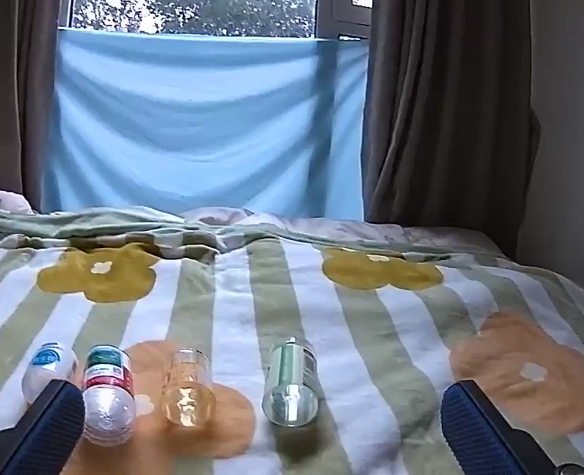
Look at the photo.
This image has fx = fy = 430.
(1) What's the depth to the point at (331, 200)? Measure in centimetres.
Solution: Its depth is about 146.6 centimetres.
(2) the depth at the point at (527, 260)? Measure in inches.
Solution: That's 49.2 inches.
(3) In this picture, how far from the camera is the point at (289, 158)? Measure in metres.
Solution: Its depth is about 1.399 metres.
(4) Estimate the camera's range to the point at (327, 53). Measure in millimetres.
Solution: It's about 1320 millimetres away.
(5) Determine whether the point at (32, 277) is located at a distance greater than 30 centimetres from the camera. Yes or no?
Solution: yes
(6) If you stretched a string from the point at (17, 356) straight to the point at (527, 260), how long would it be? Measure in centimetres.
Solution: I'd say 139.8 centimetres.
